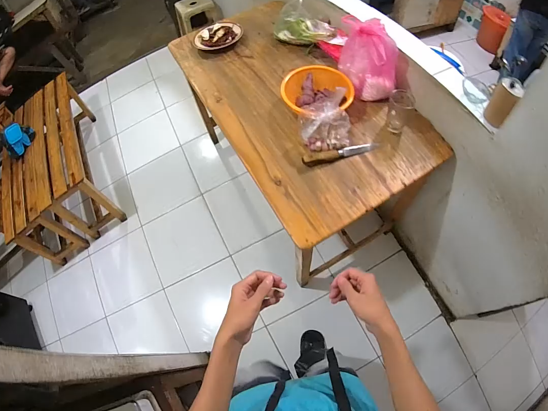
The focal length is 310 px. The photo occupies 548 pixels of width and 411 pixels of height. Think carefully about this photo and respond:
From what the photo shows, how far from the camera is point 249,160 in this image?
896mm

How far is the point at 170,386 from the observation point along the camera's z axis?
32.70 inches

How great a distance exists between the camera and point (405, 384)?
391 mm

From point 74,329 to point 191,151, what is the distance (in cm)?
123.9

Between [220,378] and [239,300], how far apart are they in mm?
133

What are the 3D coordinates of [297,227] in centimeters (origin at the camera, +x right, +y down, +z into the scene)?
(5.9, 5.7, 78.9)

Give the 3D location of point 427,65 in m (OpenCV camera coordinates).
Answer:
(0.467, -0.430, 0.793)

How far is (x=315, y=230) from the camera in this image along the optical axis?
0.78 metres

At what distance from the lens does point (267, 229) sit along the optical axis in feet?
4.99

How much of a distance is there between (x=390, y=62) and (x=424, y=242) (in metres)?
0.82

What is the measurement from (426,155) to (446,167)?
165mm

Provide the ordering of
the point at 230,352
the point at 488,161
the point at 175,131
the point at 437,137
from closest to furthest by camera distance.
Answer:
the point at 230,352, the point at 488,161, the point at 437,137, the point at 175,131

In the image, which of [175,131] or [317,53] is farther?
[175,131]

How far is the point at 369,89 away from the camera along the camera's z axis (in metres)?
0.91

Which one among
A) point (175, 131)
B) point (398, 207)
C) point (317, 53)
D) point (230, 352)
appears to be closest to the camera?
point (230, 352)

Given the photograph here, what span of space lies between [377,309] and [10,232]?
155.9 centimetres

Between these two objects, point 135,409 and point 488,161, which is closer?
point 135,409

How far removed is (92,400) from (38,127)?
1.48 meters

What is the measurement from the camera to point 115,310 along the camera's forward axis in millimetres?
1392

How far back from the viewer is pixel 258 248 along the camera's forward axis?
148.4 centimetres

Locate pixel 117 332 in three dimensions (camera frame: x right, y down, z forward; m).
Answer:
(-0.796, 0.642, 1.344)

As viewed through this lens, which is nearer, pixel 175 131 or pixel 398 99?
pixel 398 99

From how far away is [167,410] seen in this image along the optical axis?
744 mm
